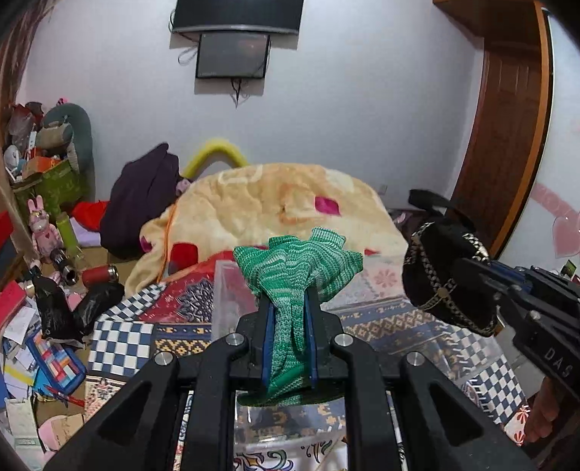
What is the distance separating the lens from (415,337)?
237 millimetres

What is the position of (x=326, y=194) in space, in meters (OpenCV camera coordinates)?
(0.118, -0.133, 0.750)

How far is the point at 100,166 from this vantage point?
1146 millimetres

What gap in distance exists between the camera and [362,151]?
1578 mm

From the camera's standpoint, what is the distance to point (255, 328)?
3.38 inches

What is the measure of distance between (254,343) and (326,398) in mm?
47

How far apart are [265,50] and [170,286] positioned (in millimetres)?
1291

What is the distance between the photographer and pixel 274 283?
114mm

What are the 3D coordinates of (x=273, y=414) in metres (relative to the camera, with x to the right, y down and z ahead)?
(-0.015, 0.158, 0.162)

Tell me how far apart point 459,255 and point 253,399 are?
0.144m

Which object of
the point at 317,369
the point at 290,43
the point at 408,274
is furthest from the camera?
the point at 290,43

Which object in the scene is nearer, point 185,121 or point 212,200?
point 212,200

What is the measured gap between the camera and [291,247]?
0.444ft

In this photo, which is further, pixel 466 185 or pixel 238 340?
pixel 466 185

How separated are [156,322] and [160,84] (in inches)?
55.57

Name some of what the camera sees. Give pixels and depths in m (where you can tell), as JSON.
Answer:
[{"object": "dark purple garment", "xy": [142, 195], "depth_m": 0.618}, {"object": "yellow-orange blanket", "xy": [290, 203], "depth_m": 0.697}, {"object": "clear plastic bin", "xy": [224, 294]}, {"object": "wardrobe", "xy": [518, 123]}, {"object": "green knitted cloth", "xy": [298, 271], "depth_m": 0.118}]

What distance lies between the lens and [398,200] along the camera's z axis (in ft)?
6.301

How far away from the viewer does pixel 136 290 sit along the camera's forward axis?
0.420 m
